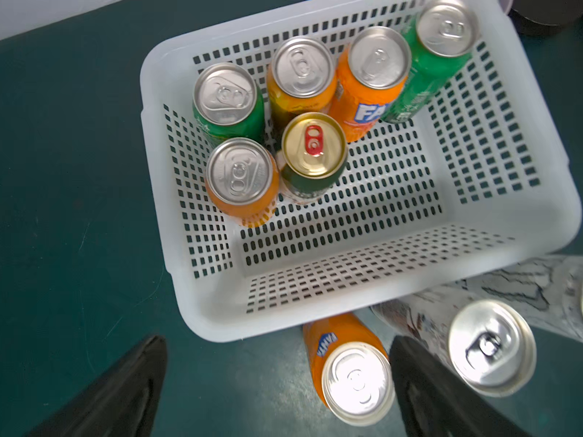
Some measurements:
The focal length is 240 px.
Is point x=458, y=267 more in the foreground than point x=428, y=423? Return JSON.
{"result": false}

How much distance separates the camera from point x=38, y=159? (Unit: mm) Roughly is fine. Return JSON.
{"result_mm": 311}

I'm checking: point x=196, y=150 further than 370mm from the camera? Return JSON.
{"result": false}

depth from camera for point x=410, y=210
(Unit: mm) Roughly is fine. Return JSON.
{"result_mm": 312}

Less than 100mm from the camera: is that where point x=432, y=38 is? Return JSON.
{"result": false}

distance camera point x=423, y=78
(Unit: mm) Roughly is fine. Return JSON.
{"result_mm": 228}

How far apart are point x=410, y=210 and point x=458, y=267 in real space, point to point? (Unit: mm) Roughly is fine. Return JSON.
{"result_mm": 115}

